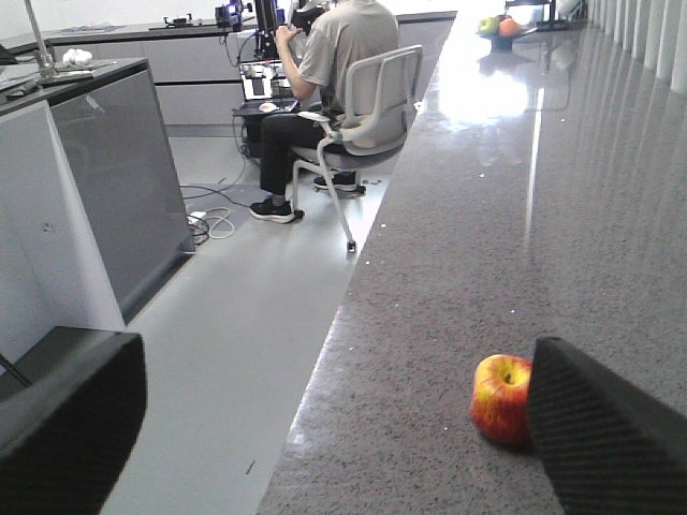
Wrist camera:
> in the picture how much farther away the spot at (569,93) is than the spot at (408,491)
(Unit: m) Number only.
1.03
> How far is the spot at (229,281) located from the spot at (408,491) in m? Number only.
2.02
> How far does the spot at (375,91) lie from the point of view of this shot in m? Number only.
2.23
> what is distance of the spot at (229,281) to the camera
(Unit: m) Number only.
2.39
